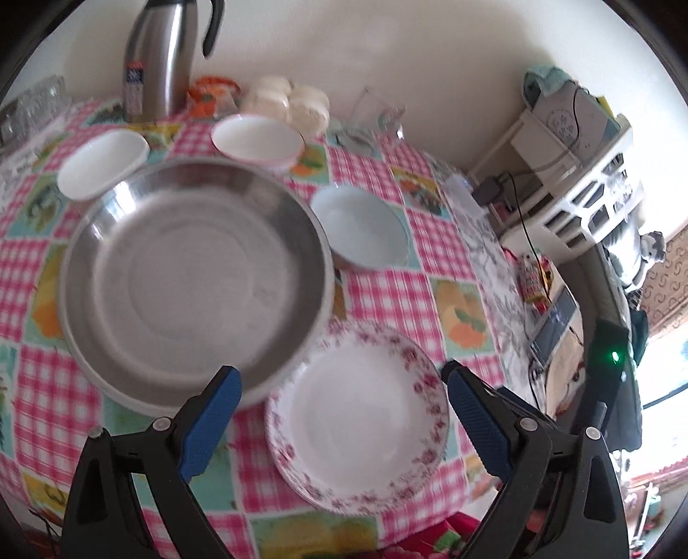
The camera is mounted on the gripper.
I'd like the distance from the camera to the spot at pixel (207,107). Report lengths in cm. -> 29.5 cm
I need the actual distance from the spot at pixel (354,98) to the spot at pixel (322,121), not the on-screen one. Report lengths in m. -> 0.202 m
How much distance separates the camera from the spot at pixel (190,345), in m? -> 0.168 m
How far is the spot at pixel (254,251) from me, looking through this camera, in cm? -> 22.6 cm
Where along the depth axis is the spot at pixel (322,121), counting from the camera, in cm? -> 35.3 cm
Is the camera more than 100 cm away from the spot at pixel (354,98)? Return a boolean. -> False
